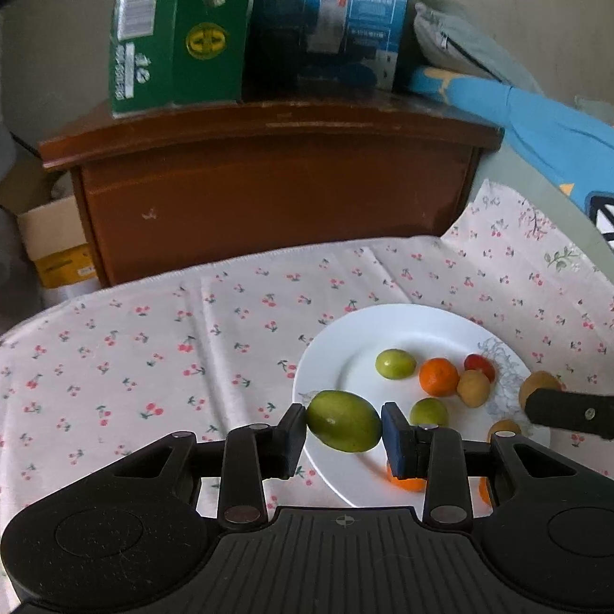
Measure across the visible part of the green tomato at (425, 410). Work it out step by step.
Real size ≈ 2.6 cm
Edges: (410, 410), (448, 412)
Apparent size = sqrt((448 - 410)^2 + (412 - 410)^2) = 38 px
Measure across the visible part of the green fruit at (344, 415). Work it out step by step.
Real size ≈ 2.5 cm
Edges: (344, 391), (344, 451)
Apparent size = 451 - 391 = 60 px
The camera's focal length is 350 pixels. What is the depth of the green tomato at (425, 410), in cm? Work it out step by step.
Depth = focal length * real size / apparent size = 350 * 2.6 / 38 = 23.9 cm
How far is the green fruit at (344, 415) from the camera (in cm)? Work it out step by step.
Depth = focal length * real size / apparent size = 350 * 2.5 / 60 = 14.6 cm
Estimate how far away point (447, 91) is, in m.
0.414
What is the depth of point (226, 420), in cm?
23.1
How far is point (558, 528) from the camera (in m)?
0.050
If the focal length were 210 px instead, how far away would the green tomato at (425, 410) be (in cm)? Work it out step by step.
Depth = focal length * real size / apparent size = 210 * 2.6 / 38 = 14.4 cm
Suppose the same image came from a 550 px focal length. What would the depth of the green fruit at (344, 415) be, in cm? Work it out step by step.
Depth = focal length * real size / apparent size = 550 * 2.5 / 60 = 22.9 cm
